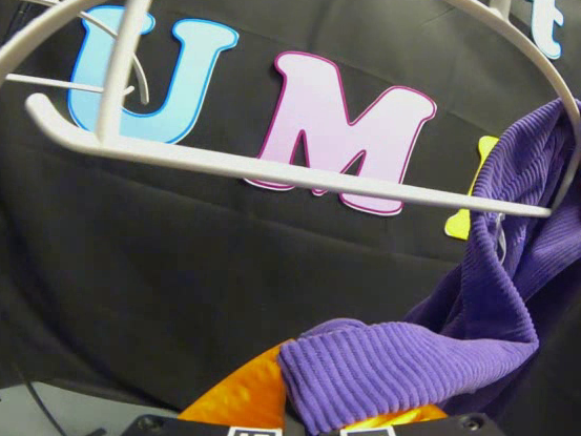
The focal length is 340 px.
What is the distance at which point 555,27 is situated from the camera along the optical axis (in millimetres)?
563

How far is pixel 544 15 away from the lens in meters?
0.554

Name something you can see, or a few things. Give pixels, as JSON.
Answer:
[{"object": "white hanger", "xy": [270, 167]}, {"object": "purple knit garment", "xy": [480, 304]}]

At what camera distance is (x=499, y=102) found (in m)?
0.605

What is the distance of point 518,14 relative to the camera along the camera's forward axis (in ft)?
1.849

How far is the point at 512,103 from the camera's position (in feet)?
1.980
